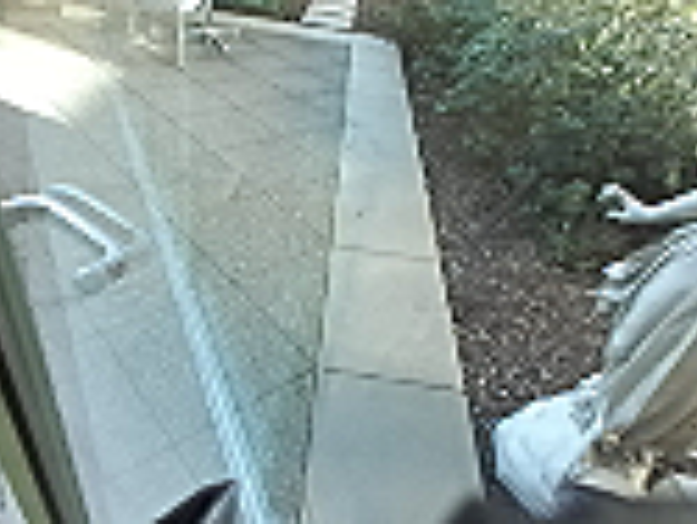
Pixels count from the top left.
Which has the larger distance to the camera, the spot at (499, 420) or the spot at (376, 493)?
spot at (499, 420)
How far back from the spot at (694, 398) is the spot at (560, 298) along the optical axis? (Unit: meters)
0.86
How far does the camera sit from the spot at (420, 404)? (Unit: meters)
1.37
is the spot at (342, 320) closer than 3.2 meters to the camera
Yes.
